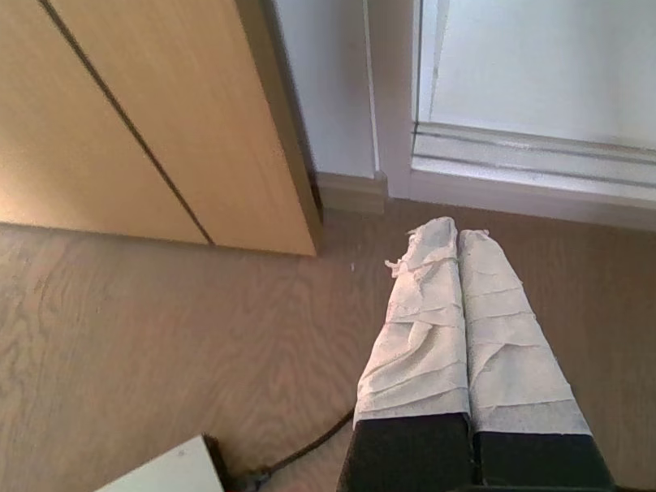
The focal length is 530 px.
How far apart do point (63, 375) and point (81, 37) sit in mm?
496

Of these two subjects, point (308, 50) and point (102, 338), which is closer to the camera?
point (308, 50)

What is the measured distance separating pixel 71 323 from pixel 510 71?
0.779 metres

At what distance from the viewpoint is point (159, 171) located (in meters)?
0.649

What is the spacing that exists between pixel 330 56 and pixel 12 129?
1.157ft

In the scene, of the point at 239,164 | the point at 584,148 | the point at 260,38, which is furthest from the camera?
the point at 584,148

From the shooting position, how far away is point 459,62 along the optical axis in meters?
0.865

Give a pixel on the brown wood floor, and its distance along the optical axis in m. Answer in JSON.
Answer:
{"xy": [84, 344], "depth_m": 0.799}

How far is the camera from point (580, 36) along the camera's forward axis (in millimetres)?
861

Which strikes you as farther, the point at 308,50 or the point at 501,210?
the point at 501,210

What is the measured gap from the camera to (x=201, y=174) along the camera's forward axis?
63.4 cm

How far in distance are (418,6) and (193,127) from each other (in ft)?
0.858

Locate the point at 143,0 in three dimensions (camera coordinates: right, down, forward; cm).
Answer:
(-13.5, -18.4, 42.2)

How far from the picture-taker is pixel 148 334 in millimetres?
791

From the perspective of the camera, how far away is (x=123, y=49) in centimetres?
47.4

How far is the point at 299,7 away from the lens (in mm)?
535

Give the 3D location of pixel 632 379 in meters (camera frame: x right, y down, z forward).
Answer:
(0.419, 0.184, 0.668)

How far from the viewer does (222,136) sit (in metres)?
0.558
